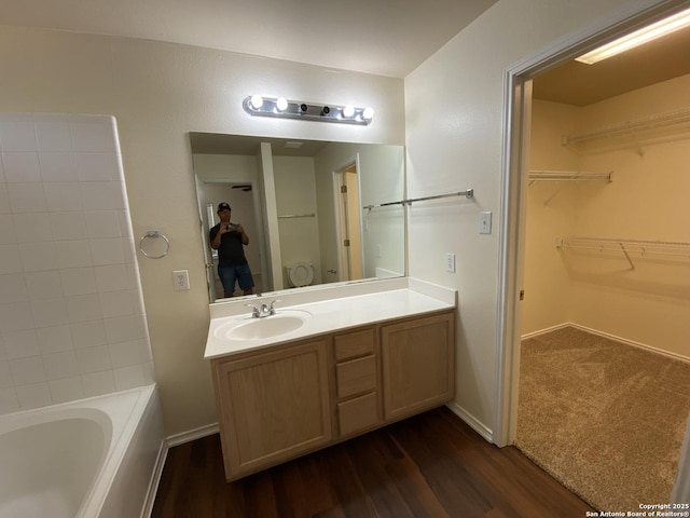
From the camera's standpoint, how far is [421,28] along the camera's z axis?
1570 mm

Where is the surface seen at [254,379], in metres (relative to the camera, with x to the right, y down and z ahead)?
(-0.44, 0.59, 1.43)

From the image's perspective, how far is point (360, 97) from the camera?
80.9 inches

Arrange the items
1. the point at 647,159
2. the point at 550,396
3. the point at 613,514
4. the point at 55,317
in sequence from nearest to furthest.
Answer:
1. the point at 613,514
2. the point at 55,317
3. the point at 550,396
4. the point at 647,159

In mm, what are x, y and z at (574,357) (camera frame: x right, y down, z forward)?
(2041, 879, 2605)

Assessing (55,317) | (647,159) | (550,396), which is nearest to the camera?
(55,317)

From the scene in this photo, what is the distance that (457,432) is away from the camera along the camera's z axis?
183 cm

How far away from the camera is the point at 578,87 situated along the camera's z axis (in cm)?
244

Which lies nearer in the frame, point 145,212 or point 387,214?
point 145,212

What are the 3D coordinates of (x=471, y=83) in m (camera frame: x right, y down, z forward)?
(0.70, -0.97, 1.62)

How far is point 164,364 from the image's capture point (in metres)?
1.76

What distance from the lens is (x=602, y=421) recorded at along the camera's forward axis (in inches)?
71.6

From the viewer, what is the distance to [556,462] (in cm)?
155

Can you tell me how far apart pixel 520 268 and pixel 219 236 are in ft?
5.69

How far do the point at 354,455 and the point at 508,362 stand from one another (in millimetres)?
1024

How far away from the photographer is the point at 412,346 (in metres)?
1.79

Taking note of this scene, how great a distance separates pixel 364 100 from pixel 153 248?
65.9 inches

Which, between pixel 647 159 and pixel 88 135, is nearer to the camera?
pixel 88 135

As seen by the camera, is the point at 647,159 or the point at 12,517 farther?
the point at 647,159

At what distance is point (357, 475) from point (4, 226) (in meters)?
2.17

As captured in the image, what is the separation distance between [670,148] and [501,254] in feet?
7.31

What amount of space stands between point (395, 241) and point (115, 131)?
186cm

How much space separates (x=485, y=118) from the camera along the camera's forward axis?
155 centimetres
